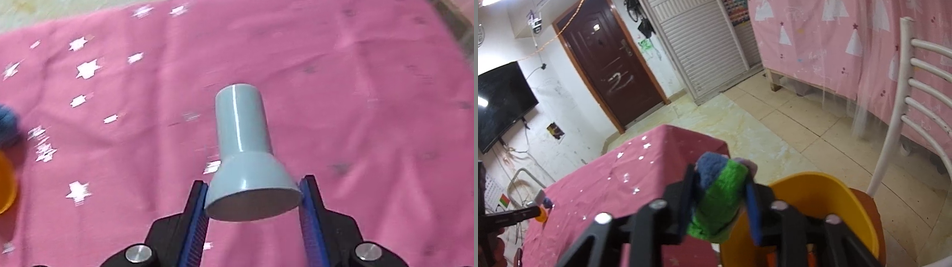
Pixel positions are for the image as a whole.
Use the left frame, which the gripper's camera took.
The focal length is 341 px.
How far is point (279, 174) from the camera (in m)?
0.108
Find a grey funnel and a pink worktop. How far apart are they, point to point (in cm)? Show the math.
Grey funnel: pixel (245, 155), depth ≈ 11.1 cm
Pink worktop: pixel (389, 126), depth ≈ 22.7 cm
Offset in the image plane ≈ 9.9 cm
Depth offset = 22.7 − 11.1 = 11.6 cm
Straight-line distance = √(offset in the image plane² + depth offset²) = √(9.9² + 11.6²) = 15.3 cm
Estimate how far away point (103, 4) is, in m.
1.353
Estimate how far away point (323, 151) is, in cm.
21.5
